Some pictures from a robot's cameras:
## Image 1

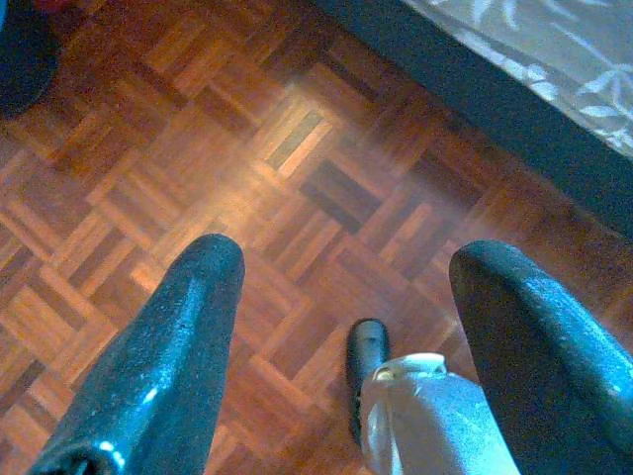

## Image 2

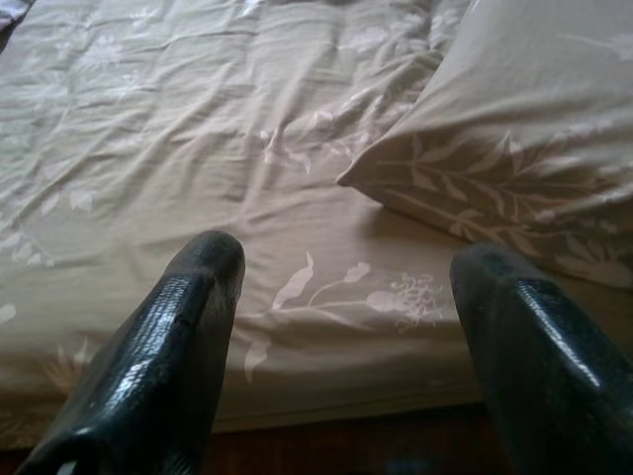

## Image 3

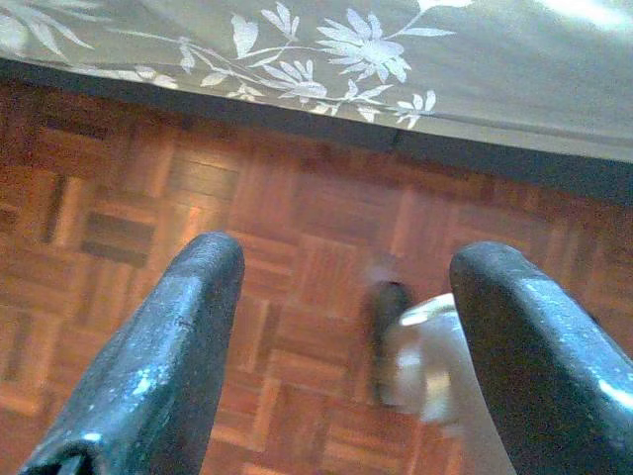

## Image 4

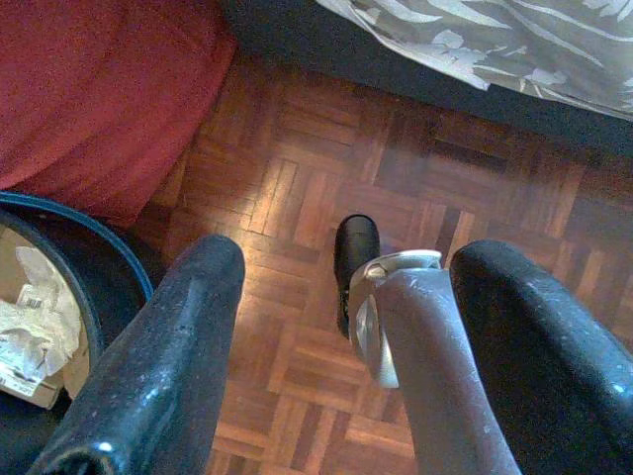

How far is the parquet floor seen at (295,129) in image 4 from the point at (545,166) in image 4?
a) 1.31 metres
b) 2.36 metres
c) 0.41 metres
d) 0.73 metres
c)
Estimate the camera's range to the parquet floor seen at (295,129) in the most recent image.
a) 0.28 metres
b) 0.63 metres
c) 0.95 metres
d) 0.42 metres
b)
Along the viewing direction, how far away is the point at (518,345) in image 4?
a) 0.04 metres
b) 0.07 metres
b)
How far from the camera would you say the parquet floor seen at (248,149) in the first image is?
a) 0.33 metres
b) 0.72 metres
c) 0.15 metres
b)
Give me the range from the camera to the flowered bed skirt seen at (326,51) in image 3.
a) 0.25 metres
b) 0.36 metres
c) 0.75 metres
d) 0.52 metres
b)
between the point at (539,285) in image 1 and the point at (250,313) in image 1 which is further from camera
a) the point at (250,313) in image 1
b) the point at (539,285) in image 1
a)
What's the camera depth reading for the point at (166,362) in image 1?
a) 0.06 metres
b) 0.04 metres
a)
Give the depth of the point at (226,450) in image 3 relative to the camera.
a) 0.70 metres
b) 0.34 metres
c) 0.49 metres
a)
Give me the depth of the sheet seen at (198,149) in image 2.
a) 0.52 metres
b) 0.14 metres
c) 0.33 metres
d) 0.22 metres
a)
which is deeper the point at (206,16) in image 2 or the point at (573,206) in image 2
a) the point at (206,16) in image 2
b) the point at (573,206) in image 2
a)
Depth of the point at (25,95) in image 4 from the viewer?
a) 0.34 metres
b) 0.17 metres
a)
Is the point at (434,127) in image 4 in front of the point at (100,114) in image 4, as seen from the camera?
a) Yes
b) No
b)
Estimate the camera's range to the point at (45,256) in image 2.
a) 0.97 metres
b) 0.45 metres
b)
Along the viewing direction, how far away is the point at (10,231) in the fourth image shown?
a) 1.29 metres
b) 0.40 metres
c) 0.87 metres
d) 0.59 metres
b)
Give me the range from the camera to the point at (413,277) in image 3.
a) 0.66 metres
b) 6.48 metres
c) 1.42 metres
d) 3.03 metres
a)
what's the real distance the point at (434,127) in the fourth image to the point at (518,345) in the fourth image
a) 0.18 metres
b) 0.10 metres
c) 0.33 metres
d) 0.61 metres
d)
